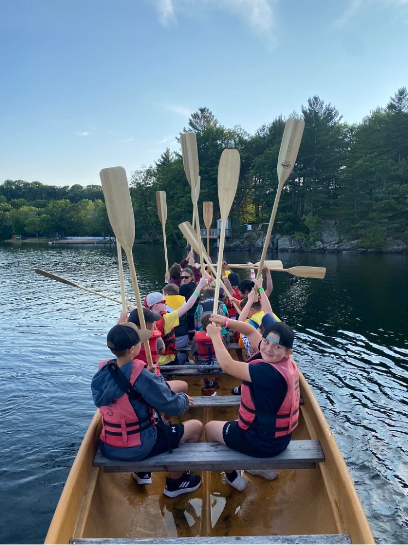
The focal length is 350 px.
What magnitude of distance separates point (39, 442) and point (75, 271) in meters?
23.0

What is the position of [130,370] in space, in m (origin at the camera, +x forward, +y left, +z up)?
(2.63, 0.55, -0.73)

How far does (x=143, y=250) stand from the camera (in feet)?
143

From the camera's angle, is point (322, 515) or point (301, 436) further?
point (301, 436)

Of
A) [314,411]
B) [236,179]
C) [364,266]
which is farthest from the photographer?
[364,266]

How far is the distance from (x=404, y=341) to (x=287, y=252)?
2738 cm

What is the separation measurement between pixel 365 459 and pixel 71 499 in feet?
14.3

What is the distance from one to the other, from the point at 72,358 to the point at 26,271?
19.2 metres

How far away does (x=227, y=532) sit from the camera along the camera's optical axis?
110 inches

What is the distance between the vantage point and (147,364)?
3.51 m

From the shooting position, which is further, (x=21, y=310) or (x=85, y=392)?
(x=21, y=310)

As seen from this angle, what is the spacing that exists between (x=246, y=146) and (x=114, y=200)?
43665 mm

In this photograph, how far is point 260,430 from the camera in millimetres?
2713

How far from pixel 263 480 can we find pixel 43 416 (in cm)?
442

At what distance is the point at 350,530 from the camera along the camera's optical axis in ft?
7.43

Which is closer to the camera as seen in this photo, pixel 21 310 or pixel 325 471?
pixel 325 471

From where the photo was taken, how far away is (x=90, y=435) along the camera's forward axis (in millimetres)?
2994

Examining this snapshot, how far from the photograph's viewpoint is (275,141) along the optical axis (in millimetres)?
41438

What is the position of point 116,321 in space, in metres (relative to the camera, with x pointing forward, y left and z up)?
(12.65, 3.14, -1.75)

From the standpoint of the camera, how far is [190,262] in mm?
9742

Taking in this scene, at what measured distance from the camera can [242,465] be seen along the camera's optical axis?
8.93ft

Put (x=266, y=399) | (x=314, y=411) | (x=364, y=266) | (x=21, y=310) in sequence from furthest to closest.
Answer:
(x=364, y=266)
(x=21, y=310)
(x=314, y=411)
(x=266, y=399)

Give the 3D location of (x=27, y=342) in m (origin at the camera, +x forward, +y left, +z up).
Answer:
(10.12, 5.07, -2.01)
